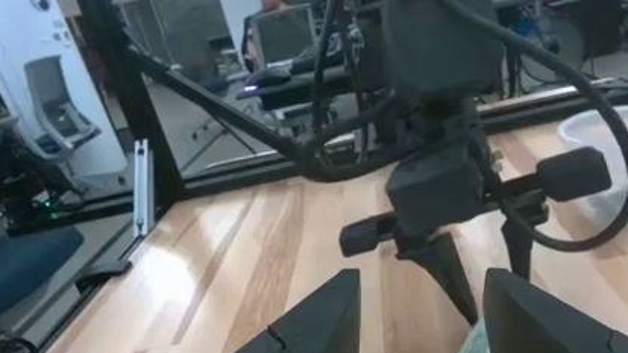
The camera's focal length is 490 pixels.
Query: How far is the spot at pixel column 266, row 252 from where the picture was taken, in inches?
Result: Approximately 21.5 in
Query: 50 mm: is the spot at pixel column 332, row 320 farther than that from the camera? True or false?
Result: True
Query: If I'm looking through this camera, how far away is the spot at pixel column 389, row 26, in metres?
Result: Approximately 0.255 m
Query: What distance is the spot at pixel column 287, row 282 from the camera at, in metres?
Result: Approximately 0.474 m
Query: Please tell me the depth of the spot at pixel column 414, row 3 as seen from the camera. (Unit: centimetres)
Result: Approximately 25.3 cm
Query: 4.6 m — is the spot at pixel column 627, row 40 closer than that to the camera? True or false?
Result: True
